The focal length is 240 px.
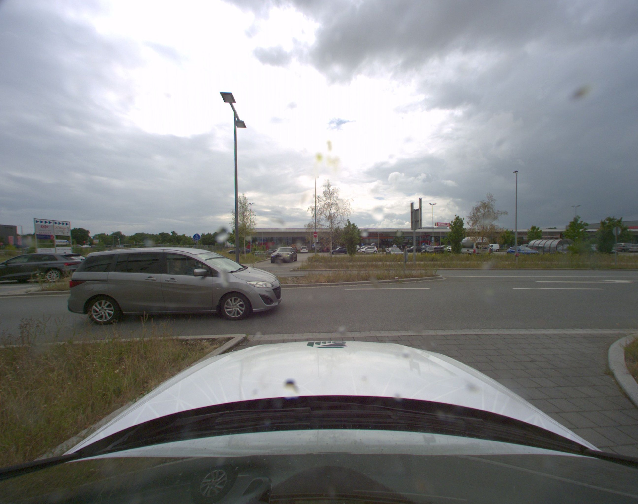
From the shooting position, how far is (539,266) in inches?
615

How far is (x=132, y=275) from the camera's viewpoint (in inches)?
202

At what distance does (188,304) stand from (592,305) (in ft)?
32.7

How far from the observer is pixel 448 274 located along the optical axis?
12.8 m

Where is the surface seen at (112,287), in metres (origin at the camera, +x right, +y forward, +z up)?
(-4.44, 5.02, -0.77)

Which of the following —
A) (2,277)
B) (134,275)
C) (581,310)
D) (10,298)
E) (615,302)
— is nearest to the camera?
(134,275)

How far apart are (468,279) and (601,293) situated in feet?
12.5

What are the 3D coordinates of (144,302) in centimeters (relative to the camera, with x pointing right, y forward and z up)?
(-384, 511, -110)

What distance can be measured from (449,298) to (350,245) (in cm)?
2218

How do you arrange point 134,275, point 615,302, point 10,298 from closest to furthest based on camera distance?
point 134,275
point 615,302
point 10,298

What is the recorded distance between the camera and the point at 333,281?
941 centimetres

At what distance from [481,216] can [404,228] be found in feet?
149

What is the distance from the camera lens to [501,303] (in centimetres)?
640

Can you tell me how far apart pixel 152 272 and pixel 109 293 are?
2.91 feet

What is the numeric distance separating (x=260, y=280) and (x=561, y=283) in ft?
37.4

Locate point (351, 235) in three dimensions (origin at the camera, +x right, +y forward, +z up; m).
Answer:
(3.37, 28.45, 1.73)

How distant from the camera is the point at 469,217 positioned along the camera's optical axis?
78.6 ft

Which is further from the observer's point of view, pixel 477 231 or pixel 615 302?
pixel 477 231

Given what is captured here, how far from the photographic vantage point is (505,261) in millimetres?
17626

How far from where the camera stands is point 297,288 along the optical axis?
28.1ft

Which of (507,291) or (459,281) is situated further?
(459,281)

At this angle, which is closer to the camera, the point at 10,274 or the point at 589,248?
the point at 10,274

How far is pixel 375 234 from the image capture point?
7161cm
